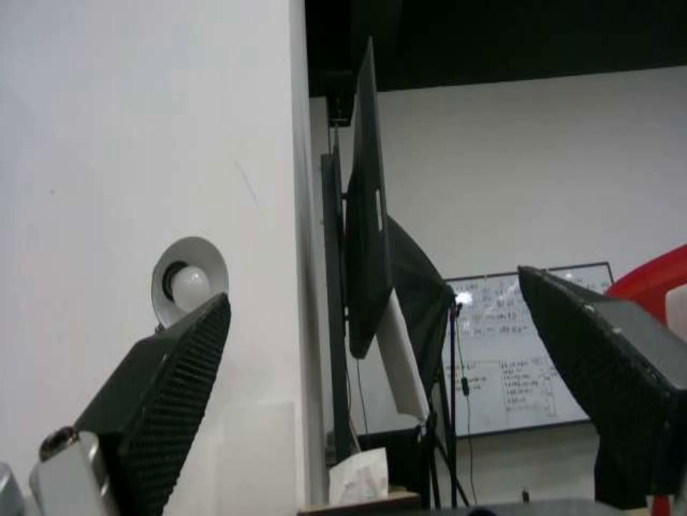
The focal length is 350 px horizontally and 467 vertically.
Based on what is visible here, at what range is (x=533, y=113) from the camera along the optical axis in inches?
131.00

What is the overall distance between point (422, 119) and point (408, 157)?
35.6cm

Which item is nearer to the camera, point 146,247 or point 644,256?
point 146,247

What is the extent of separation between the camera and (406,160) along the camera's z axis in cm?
318.9

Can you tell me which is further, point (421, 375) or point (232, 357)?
point (421, 375)

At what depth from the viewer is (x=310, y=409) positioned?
0.897 m

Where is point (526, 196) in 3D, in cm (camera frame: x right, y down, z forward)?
(162.3, -45.6, 308.8)

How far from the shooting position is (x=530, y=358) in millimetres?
2581

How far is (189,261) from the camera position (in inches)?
22.42

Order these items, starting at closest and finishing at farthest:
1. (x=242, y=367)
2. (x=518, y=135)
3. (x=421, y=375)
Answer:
(x=242, y=367)
(x=421, y=375)
(x=518, y=135)

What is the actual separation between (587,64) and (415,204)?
7.054 ft

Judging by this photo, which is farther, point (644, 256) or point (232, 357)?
point (644, 256)

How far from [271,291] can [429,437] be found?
1649mm

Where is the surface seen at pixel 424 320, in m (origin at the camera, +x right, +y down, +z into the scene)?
(0.322, 0.170, 1.395)

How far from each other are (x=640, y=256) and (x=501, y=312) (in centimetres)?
137.3

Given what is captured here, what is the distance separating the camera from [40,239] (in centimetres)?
84.8

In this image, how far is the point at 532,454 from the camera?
2.659 metres

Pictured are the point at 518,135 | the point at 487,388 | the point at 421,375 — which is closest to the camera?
the point at 421,375

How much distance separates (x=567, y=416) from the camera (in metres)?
2.486

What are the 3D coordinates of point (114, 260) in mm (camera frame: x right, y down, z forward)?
(-562, -7, 840)

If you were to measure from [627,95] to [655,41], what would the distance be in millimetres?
446

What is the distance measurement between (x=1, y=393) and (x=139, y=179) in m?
0.460

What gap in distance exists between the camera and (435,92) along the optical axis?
3393mm
